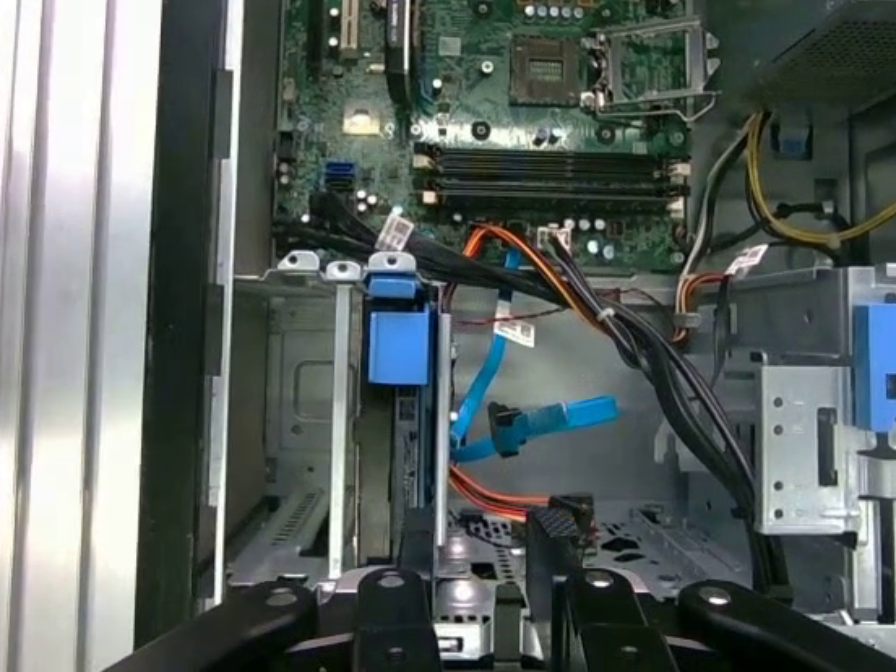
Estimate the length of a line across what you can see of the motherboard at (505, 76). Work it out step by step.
Actual span: about 24.4 cm
Edges: (282, 66), (701, 86)
Span in pixels = sqrt((701 - 282)^2 + (86 - 66)^2) = 419 px
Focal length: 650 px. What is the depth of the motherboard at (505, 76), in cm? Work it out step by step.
Distance from the camera = focal length * actual span / span in pixels = 650 * 24.4 / 419 = 37.9 cm
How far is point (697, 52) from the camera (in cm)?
36.5
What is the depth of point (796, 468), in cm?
23.2
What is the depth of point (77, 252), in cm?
39.3
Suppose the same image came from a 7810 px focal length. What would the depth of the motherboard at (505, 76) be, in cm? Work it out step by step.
Distance from the camera = focal length * actual span / span in pixels = 7810 * 24.4 / 419 = 454.8 cm
